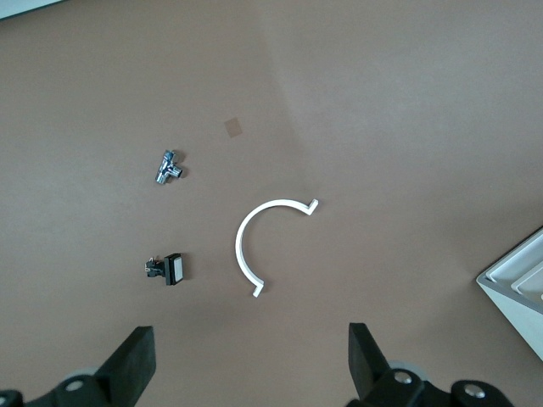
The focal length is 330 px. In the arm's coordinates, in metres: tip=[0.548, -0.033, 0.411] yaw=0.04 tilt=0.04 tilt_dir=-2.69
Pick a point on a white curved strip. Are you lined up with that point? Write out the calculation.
White curved strip: pixel (308, 209)
Where the gripper would land: (278, 217)
Gap right in the image ~ 0.052 m
Gap up in the image ~ 0.014 m
Image right, in the arm's axes = (cos(yaw), sin(yaw)) = (cos(0.04), sin(0.04)) = (0.999, 0.040)
Image up, in the arm's axes = (-sin(yaw), cos(yaw)) = (-0.040, 0.999)
Move = gap right * image right + gap up * image up = 0.052 * (0.999, 0.040) + 0.014 * (-0.040, 0.999) = (0.051, 0.016) m
Target = tip + move = (0.548, -0.033) + (0.051, 0.016) = (0.599, -0.017) m
Distance to move = sqrt(0.051**2 + 0.016**2) = 0.053 m
Lined up (within 0.02 m)? 0.053 >= 0.02, so no
